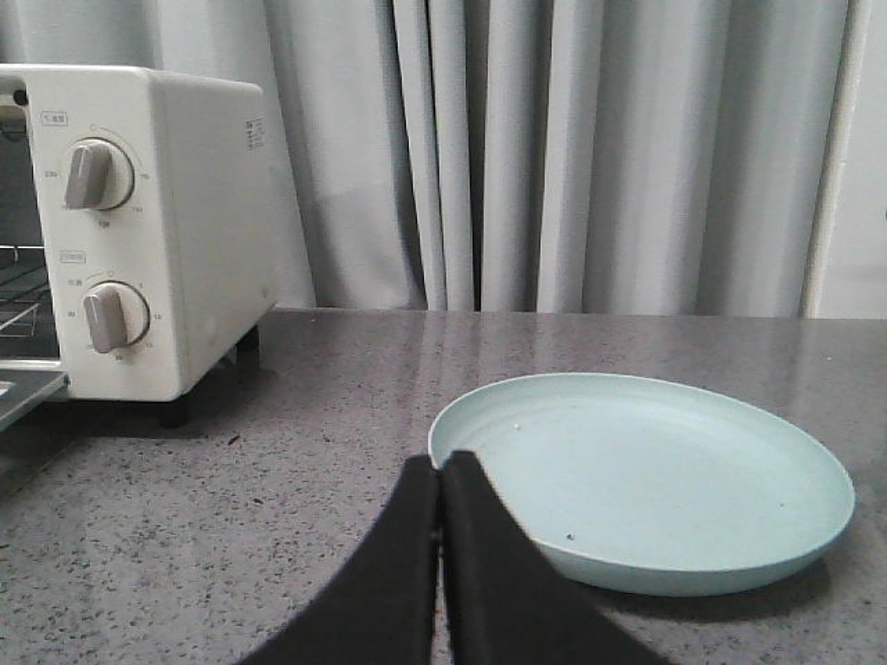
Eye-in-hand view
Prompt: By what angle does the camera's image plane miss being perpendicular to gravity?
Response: 73°

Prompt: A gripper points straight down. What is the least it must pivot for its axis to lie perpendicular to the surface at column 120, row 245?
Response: 89°

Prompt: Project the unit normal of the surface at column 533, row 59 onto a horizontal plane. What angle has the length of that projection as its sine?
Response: 87°

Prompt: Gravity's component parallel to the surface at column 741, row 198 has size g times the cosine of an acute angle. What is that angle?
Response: 1°

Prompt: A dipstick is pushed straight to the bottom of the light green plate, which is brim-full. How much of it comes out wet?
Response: 2.3 cm

